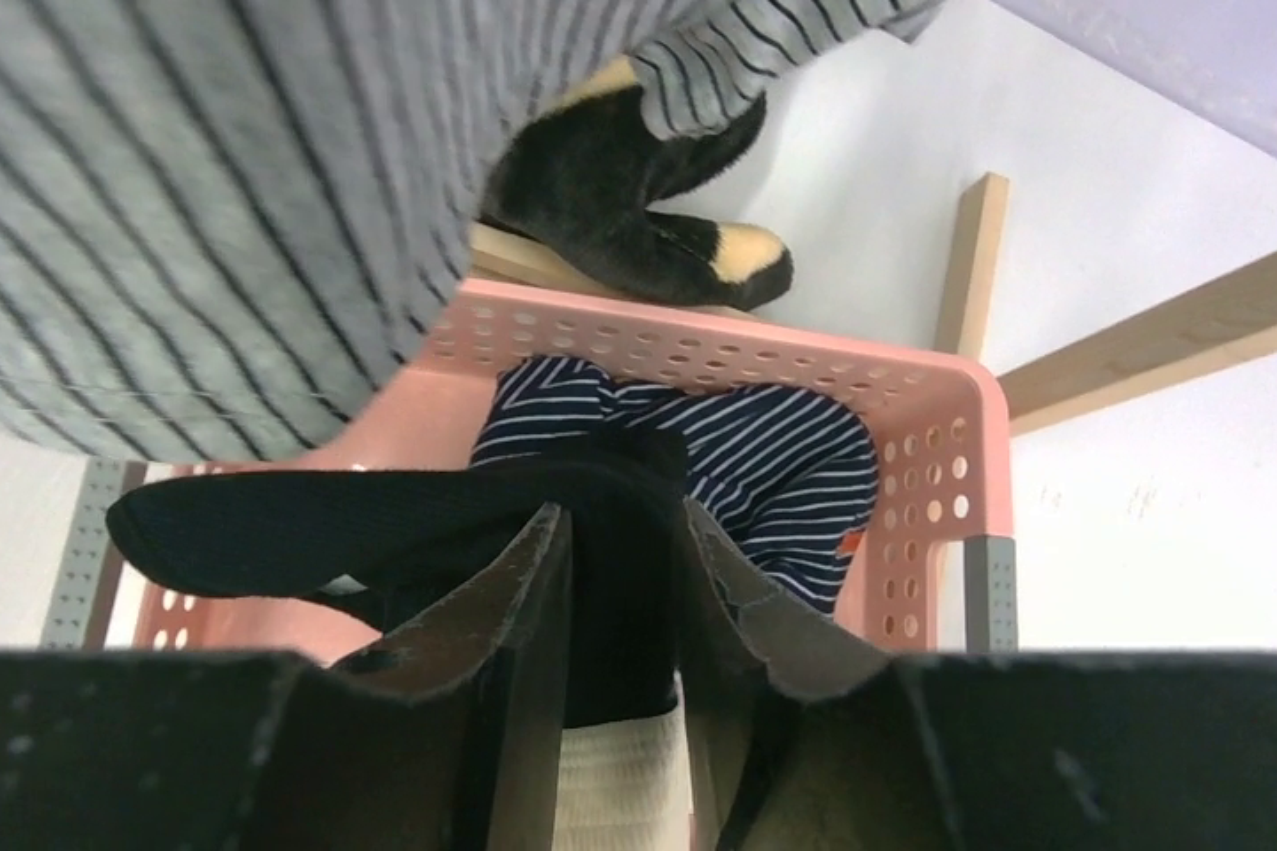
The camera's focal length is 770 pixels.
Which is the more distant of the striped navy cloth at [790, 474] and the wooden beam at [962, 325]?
The wooden beam.
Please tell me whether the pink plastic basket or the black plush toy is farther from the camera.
The pink plastic basket.
